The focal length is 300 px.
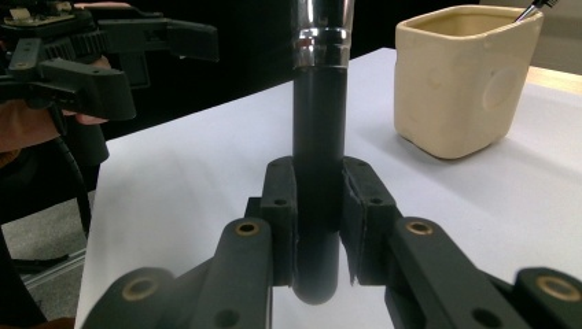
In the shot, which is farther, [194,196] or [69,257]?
[69,257]

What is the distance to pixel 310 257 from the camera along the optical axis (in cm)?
8.5

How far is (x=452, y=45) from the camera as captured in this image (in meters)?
0.20

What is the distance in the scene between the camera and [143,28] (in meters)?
0.20

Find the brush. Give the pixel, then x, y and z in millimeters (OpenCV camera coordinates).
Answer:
[319, 103], at (7, -15, 74)

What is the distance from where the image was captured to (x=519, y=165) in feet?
0.80

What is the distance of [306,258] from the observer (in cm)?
8.6

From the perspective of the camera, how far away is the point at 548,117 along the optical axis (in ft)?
0.95

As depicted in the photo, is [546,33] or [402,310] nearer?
[402,310]

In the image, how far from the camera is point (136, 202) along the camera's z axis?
299mm

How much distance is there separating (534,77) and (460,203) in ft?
0.98

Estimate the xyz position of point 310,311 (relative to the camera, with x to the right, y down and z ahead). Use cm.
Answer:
(1.2, 8.9, 17.9)

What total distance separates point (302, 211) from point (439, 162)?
0.736 feet

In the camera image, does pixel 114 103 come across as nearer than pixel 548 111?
Yes

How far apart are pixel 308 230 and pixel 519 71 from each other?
0.24 metres

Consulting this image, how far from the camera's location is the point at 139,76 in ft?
0.72

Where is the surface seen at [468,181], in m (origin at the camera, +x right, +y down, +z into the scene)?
(0.144, 0.014, 0.240)

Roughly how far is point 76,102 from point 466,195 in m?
0.26
